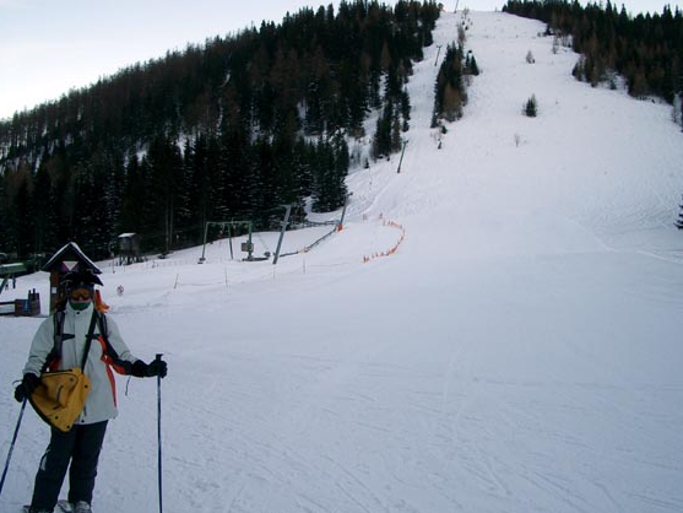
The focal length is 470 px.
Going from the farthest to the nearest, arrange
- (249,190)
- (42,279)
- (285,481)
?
1. (249,190)
2. (42,279)
3. (285,481)

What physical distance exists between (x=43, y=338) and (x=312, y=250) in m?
28.4

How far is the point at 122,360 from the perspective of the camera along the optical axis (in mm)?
3423

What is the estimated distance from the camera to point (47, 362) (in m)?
3.17

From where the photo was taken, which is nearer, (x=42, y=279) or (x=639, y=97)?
(x=42, y=279)

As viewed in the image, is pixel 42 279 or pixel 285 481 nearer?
pixel 285 481

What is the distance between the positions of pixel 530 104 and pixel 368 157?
22845 mm

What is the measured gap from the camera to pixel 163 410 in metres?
6.06

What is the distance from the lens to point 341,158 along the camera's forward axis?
59.8m

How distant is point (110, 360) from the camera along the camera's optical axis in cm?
340

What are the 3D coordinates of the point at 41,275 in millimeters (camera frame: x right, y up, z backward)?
(-25714, -1601, -39836)

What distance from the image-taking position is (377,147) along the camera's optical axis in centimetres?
6390

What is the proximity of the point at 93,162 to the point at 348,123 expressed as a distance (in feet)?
143

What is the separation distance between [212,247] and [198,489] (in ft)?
124

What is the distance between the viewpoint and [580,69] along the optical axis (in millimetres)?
75054

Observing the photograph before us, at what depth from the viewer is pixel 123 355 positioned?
3433 millimetres

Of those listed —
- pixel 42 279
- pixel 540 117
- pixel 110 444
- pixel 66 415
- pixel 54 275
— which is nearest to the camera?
pixel 66 415

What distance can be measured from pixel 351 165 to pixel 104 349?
210ft

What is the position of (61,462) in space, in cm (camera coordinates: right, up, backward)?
(-194, -142, -323)

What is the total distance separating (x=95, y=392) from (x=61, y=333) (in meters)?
0.47

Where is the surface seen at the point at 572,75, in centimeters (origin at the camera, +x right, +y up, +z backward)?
(3786, 2978, -7674)

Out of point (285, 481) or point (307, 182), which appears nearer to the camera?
point (285, 481)

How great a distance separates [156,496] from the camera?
3.87 meters
